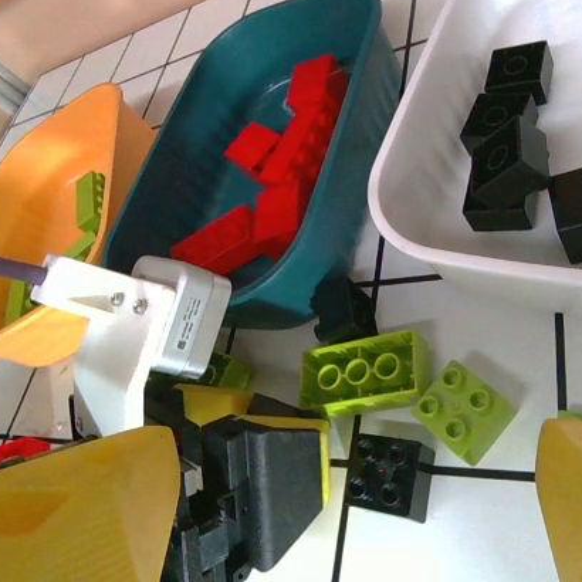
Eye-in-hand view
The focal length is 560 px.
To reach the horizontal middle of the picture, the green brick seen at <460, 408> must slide left.
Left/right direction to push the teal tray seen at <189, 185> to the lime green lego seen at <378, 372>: right.
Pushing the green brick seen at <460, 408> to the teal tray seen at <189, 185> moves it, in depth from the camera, farther
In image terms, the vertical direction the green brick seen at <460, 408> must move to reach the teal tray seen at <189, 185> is up.
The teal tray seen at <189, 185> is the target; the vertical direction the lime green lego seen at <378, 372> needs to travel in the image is up.
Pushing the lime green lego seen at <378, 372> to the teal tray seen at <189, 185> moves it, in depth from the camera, farther
